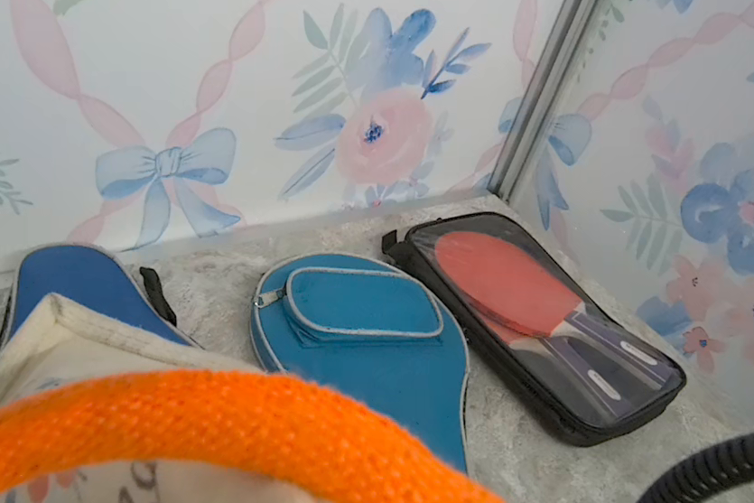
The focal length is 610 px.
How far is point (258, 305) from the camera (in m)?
0.535
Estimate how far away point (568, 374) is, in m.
0.527
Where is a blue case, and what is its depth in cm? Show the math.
Pixel: (353, 325)
Edge pixels: (261, 281), (464, 388)
Apparent size = sqrt((464 - 261)^2 + (388 - 281)^2) = 229 px
Real size ≈ 19.6 cm
Distance = focal length * real size / apparent size = 610 * 19.6 / 229 = 52.2 cm
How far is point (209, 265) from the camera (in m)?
0.607
